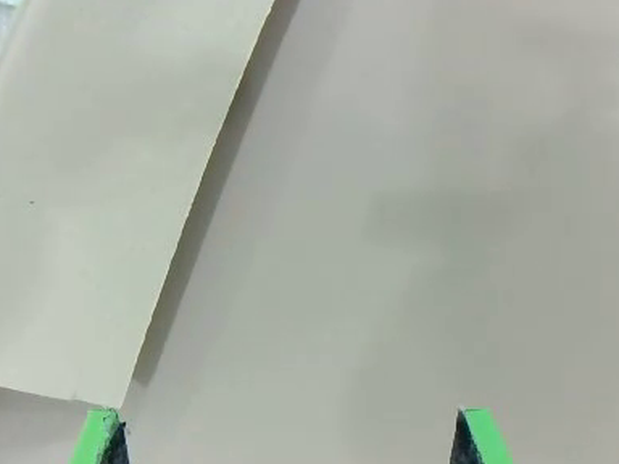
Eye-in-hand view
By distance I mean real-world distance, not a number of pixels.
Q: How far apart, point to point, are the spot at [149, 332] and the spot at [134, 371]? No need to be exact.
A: 28 mm.
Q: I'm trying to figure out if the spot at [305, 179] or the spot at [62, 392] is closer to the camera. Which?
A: The spot at [62, 392].
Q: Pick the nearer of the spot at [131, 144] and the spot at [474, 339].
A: The spot at [131, 144].
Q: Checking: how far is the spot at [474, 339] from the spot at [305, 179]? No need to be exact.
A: 142 mm.
